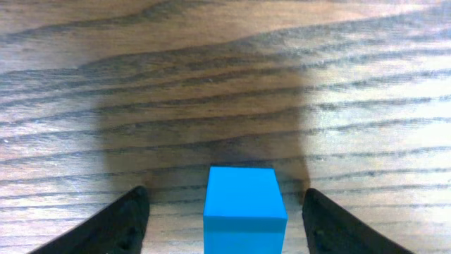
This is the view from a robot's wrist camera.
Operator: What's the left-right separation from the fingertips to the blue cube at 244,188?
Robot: 0.7 centimetres right.
